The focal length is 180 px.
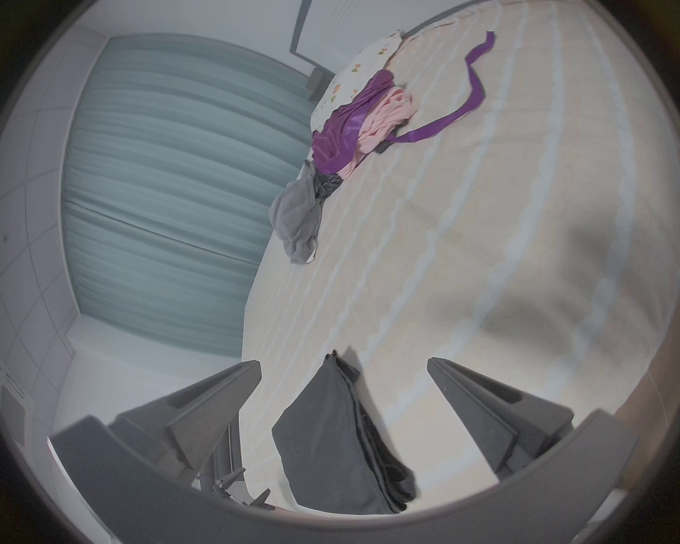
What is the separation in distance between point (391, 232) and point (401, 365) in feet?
0.54

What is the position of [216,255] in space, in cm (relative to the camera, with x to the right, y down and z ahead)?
(-115.6, -15.2, 153.2)

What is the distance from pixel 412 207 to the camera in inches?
8.50

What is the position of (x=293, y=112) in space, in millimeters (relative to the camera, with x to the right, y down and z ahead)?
(-364, -1253, 1138)

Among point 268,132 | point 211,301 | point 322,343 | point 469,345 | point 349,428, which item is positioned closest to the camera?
point 469,345

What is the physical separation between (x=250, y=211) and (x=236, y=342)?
1.73 m

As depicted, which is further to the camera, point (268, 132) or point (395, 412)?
point (268, 132)

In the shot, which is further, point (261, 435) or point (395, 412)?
point (261, 435)

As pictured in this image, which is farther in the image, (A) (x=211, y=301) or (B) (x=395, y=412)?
(A) (x=211, y=301)

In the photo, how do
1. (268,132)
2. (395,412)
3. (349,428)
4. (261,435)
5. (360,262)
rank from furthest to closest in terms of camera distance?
(268,132) → (261,435) → (360,262) → (349,428) → (395,412)

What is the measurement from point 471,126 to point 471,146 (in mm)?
34

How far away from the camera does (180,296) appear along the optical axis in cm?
157.8

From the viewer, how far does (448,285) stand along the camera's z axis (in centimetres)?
15.4

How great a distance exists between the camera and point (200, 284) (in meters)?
1.61

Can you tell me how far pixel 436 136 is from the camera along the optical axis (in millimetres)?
202

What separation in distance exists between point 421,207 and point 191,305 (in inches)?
91.62

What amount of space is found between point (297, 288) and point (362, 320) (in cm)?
27.9

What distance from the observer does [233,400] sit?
0.06 meters

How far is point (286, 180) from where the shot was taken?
4.619 ft

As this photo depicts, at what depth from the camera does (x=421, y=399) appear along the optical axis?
0.458ft

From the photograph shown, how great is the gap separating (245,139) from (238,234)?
0.80 m

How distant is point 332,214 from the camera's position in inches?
16.72

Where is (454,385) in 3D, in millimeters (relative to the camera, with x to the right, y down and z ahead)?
(50, 49, 63)
